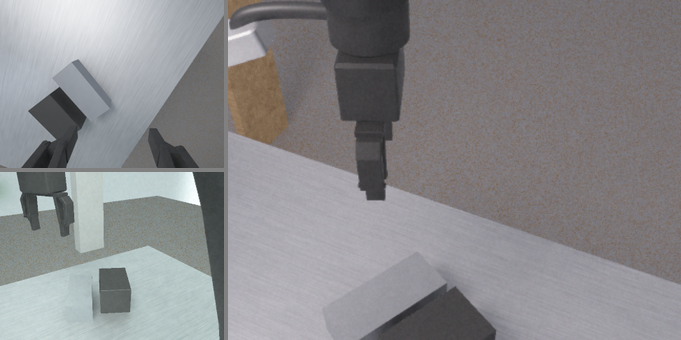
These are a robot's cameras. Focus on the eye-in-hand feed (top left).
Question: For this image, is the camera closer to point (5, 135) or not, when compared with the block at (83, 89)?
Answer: No

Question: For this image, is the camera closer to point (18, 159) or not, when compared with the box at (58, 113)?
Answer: No

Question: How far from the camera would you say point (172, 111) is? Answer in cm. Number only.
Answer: 128.9

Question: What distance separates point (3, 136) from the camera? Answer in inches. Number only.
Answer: 14.3

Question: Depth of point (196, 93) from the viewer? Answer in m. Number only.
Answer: 1.216

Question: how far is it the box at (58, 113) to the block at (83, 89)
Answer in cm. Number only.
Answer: 6.8

